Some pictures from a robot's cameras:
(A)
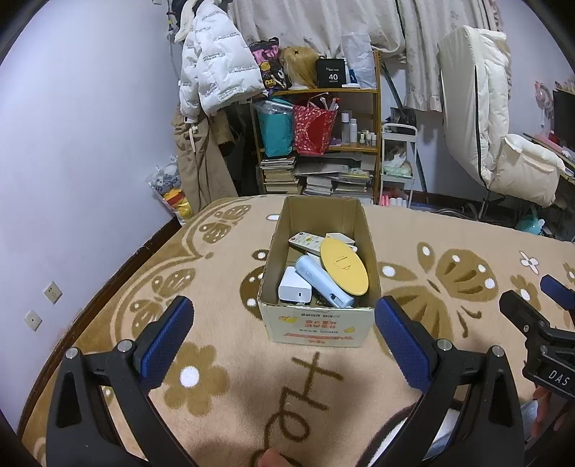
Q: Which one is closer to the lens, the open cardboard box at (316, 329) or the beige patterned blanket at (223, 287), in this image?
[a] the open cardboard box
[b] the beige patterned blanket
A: a
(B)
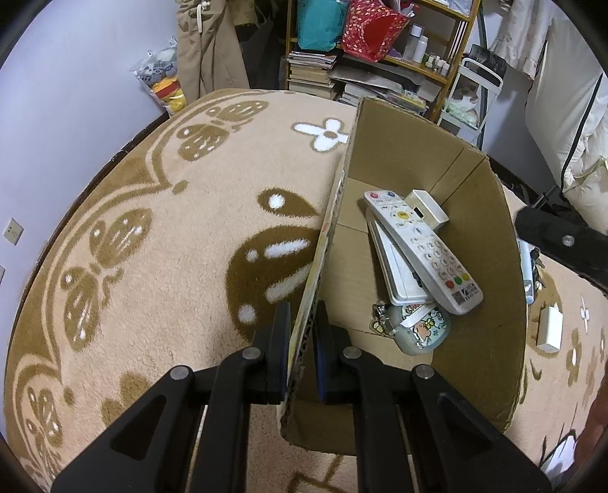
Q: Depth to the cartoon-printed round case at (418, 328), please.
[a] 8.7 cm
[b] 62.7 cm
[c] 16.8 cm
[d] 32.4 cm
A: c
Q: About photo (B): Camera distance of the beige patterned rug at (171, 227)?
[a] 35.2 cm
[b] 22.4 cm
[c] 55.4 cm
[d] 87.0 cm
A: b
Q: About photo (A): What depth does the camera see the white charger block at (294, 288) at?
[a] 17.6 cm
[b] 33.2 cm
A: b
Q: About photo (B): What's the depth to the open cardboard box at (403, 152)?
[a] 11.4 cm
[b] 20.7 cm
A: b
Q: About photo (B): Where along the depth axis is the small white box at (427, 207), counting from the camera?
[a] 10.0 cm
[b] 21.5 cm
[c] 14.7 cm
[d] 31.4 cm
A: b
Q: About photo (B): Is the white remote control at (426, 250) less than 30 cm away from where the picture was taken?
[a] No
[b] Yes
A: b
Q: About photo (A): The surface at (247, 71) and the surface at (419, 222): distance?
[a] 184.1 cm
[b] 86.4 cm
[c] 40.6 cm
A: b
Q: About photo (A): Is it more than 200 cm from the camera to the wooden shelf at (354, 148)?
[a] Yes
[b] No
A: b
